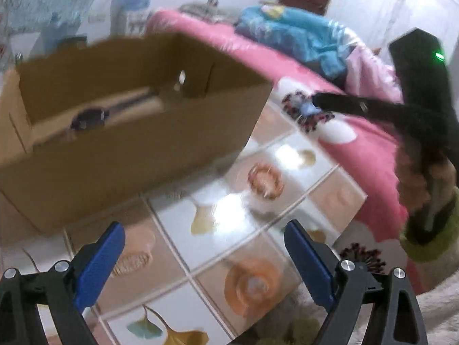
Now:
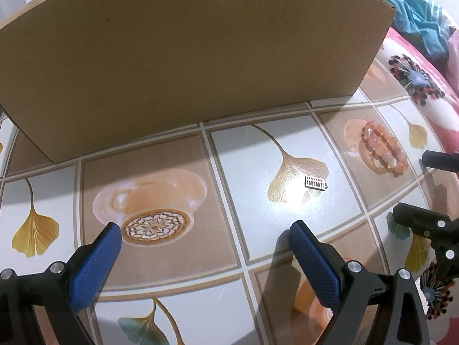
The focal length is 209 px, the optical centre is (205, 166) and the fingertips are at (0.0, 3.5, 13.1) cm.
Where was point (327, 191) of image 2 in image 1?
[229, 221]
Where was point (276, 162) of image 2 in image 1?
[193, 210]
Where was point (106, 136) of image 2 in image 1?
[82, 212]
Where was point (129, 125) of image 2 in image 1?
[96, 203]
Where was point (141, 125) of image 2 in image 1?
[104, 202]
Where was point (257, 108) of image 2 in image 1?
[176, 175]
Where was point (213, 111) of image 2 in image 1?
[147, 186]
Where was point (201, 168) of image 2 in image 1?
[148, 223]
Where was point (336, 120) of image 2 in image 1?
[232, 170]
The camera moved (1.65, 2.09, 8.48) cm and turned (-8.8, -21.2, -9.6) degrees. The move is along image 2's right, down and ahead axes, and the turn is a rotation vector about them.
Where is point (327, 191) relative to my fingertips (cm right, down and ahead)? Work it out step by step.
In image 1: (229, 221)
Lens distortion: too large to triangulate
Estimated depth ≈ 12.5 cm
Right of the camera ≈ 8.4 cm
Down from the camera ≈ 1.7 cm
From the fingertips = (right, down, depth) − fingertips = (8.4, 1.7, 12.5) − (0.0, 3.5, 13.1) = (8.4, -1.8, -0.6) cm
Is that point where the fingertips would close? no
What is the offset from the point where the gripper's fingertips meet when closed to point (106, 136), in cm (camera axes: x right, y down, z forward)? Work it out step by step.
In image 1: (82, 212)
Lens distortion: too large to triangulate
Estimated depth ≈ 13.7 cm
Right of the camera ≈ -7.1 cm
Down from the camera ≈ -2.1 cm
From the fingertips = (right, down, depth) − fingertips = (-7.1, -2.1, 13.7) − (0.0, 3.5, 13.1) = (-7.1, -5.6, 0.6) cm
Is that point where the fingertips would close? no
